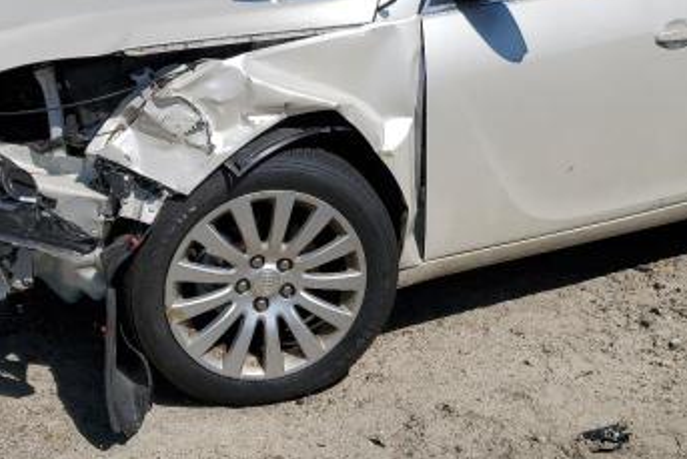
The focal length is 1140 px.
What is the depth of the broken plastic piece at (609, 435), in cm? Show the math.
Edges: (583, 442), (631, 430)
Actual span ≈ 14.7 cm
Span in the image = √((631 − 583)² + (442 − 430)²) = 49 px
Distance = focal length × actual span / span in the image = 1140 × 14.7 / 49 = 342.0 cm
